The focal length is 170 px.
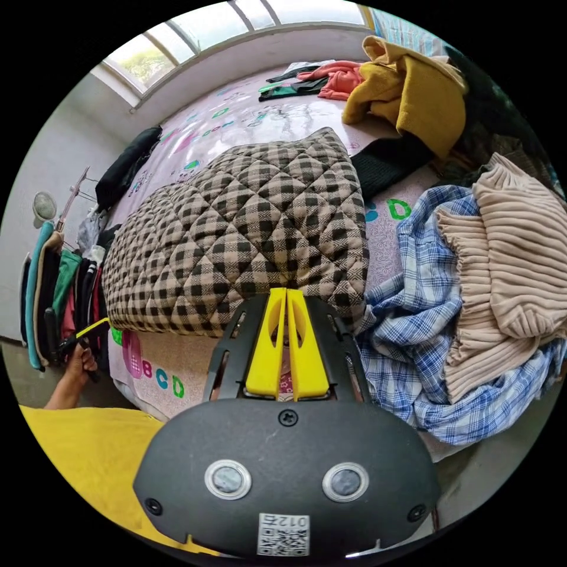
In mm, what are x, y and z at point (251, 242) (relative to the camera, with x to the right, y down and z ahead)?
(-31, -48, 167)

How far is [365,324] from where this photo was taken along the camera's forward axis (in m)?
0.178

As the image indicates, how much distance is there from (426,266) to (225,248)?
0.759ft

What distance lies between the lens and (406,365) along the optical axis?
0.548 ft

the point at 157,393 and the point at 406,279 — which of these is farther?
the point at 157,393

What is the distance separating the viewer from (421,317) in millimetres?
142

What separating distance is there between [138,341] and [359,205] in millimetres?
521

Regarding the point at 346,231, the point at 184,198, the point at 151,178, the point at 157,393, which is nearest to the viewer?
the point at 346,231

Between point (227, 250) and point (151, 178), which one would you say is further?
point (151, 178)

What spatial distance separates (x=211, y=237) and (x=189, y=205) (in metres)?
0.076

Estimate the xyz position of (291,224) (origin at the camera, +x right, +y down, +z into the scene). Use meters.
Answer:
(0.009, -0.065, 0.162)

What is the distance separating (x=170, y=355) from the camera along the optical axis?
27.3cm

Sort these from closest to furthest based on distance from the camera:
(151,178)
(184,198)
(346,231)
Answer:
(346,231), (184,198), (151,178)

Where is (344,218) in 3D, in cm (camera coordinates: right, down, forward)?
(6.3, -7.1, 15.2)

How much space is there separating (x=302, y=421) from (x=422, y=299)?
0.184 metres

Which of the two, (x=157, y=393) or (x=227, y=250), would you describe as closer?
(x=227, y=250)

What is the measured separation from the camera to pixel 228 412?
4.4 cm

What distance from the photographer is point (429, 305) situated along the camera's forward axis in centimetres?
14.3

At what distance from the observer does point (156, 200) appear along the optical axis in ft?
0.830

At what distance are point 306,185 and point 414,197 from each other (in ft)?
0.681

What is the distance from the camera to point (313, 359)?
0.229ft

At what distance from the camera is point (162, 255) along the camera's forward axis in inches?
7.66

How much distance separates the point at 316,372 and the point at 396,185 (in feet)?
1.059
